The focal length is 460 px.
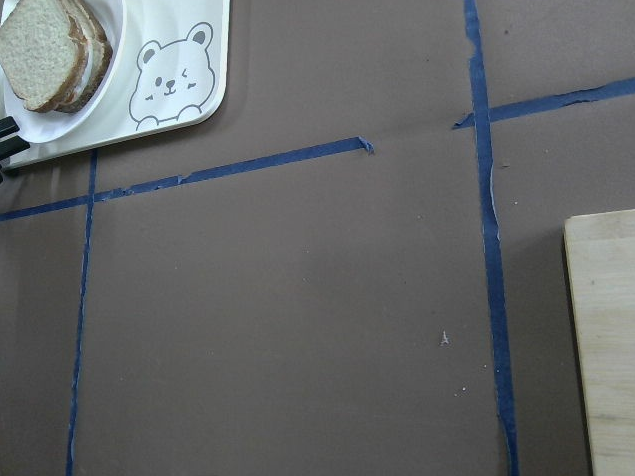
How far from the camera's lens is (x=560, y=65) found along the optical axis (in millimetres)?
298

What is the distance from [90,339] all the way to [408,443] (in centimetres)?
32.3

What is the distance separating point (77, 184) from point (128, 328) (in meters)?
0.182

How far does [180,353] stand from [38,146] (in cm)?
32.2

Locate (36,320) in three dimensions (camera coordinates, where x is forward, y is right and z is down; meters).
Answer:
(0.499, -0.303, 0.089)

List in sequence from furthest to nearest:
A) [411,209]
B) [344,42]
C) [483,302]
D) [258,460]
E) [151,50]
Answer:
[151,50] > [344,42] > [258,460] > [411,209] > [483,302]

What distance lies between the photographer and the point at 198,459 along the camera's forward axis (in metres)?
0.375

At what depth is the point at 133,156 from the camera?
47.3cm

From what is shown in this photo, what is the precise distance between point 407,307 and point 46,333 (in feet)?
1.280

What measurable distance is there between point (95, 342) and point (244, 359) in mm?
177

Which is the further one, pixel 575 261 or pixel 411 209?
pixel 411 209

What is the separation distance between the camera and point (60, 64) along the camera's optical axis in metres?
0.467

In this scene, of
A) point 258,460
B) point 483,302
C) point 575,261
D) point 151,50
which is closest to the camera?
point 575,261

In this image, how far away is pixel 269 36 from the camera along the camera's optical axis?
0.417 metres

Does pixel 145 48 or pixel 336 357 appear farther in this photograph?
pixel 145 48

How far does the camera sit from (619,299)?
25.1cm

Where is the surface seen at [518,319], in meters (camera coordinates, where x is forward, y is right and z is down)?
(0.285, 0.124, 0.050)

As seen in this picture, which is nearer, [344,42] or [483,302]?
[483,302]

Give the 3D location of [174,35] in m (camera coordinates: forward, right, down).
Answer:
(0.474, -0.147, -0.208)

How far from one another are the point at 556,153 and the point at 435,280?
111 millimetres

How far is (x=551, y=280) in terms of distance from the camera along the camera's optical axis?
0.920 ft

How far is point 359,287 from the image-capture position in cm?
33.7

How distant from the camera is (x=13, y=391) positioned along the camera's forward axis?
0.497 meters
